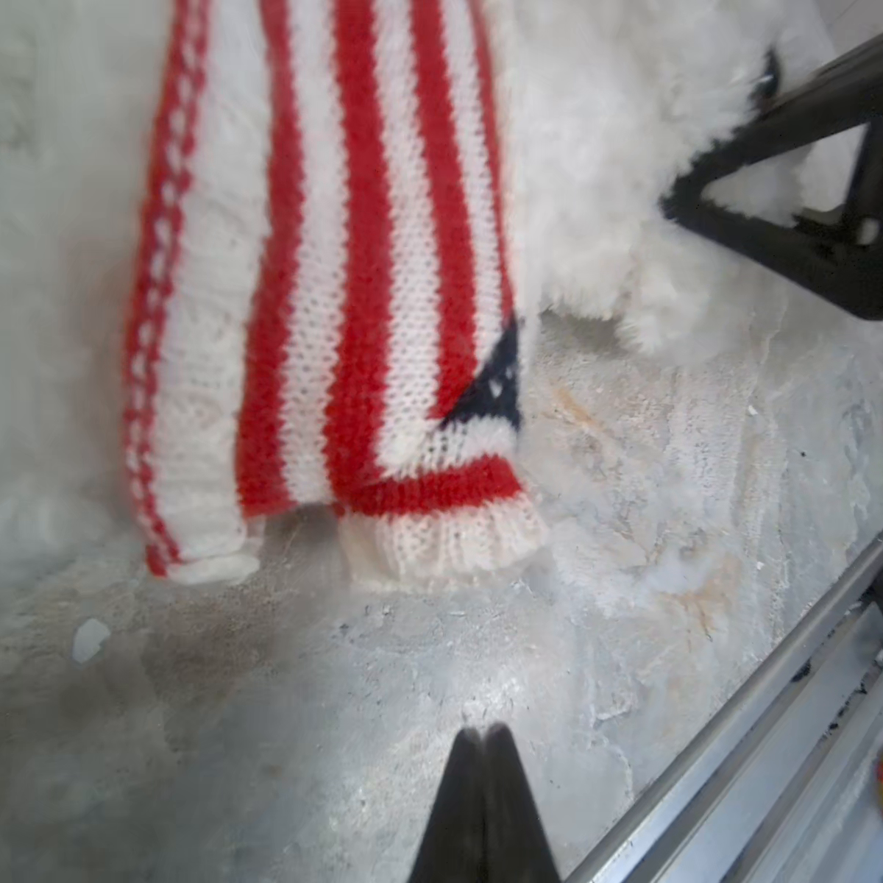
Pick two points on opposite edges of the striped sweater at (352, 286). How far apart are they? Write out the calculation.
Physical size ≈ 7.0 cm
Endpoints: (134, 292), (510, 283)
Size in pixels = sqrt((510 - 134)^2 + (292 - 283)^2) = 376 px
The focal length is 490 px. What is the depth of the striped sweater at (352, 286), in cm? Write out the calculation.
Depth = focal length * physical size / size in pixels = 490 * 7.0 / 376 = 9.1 cm
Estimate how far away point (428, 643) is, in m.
0.163
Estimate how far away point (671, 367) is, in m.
0.258
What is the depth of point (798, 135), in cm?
14.1
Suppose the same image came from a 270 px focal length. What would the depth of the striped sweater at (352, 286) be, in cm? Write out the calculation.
Depth = focal length * physical size / size in pixels = 270 * 7.0 / 376 = 5.0 cm
